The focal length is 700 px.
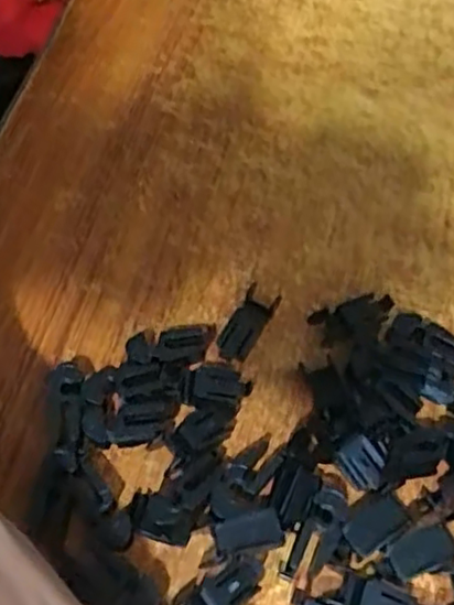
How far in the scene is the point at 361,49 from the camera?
0.316 meters

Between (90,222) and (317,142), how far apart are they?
0.099 m

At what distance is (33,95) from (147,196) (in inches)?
2.88

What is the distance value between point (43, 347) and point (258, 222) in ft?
0.306

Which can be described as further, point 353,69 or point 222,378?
point 353,69

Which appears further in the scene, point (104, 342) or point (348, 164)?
point (348, 164)

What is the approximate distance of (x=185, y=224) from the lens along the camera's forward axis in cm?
26.5

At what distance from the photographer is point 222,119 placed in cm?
29.3

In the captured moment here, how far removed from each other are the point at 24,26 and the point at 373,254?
1.706ft

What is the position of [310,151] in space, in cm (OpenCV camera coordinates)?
(3.4, -6.2, 28.7)

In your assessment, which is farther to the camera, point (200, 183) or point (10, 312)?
point (200, 183)

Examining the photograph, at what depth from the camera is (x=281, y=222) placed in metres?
0.268

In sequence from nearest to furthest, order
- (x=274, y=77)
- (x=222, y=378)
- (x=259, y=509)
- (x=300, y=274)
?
1. (x=259, y=509)
2. (x=222, y=378)
3. (x=300, y=274)
4. (x=274, y=77)

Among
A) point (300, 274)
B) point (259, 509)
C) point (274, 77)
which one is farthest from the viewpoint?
point (274, 77)

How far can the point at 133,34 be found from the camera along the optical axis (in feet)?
1.026

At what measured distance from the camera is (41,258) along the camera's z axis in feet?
0.841

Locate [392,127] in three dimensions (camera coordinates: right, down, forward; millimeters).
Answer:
(69, -74, 295)

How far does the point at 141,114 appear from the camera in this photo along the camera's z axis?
29.1 cm

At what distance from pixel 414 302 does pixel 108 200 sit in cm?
12.2

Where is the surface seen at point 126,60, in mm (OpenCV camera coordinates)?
(-45, -108, 303)

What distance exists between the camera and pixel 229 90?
0.983 ft

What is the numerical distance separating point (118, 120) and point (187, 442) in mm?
144

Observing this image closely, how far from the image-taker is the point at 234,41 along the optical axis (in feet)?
1.029
